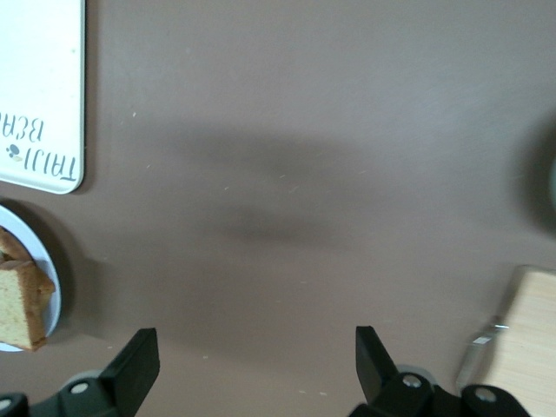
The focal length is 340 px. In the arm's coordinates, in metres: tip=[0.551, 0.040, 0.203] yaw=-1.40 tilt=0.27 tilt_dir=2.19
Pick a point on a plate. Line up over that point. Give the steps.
Plate: at (10, 221)
Going straight down, the gripper lands at: (315, 221)
Offset right in the image: about -0.378 m
Offset up in the image: about -0.012 m
Image right, in the arm's axes = (cos(yaw), sin(yaw)) = (cos(-1.40), sin(-1.40)) = (0.170, -0.985)
Image up, in the arm's axes = (-sin(yaw), cos(yaw)) = (0.985, 0.170)
Move = offset right * image right + offset up * image up = -0.378 * (0.170, -0.985) + (-0.012) * (0.985, 0.170) = (-0.076, 0.370) m
Target = tip + move = (0.551, 0.040) + (-0.076, 0.370) = (0.475, 0.410) m
Length of the move = sqrt((-0.076)^2 + 0.370^2) = 0.378 m
Lined up before the move (within 0.02 m)? 0.378 >= 0.02, so no
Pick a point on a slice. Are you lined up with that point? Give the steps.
Slice: at (22, 327)
Going straight down, the gripper lands at: (315, 221)
Offset right in the image: about -0.344 m
Offset up in the image: about -0.133 m
Image right, in the arm's axes = (cos(yaw), sin(yaw)) = (cos(-1.40), sin(-1.40)) = (0.170, -0.985)
Image up, in the arm's axes = (-sin(yaw), cos(yaw)) = (0.985, 0.170)
Move = offset right * image right + offset up * image up = -0.344 * (0.170, -0.985) + (-0.133) * (0.985, 0.170) = (-0.189, 0.316) m
Target = tip + move = (0.551, 0.040) + (-0.189, 0.316) = (0.362, 0.356) m
Length of the move = sqrt((-0.189)^2 + 0.316^2) = 0.368 m
Lined up (within 0.02 m)? 0.368 >= 0.02, so no
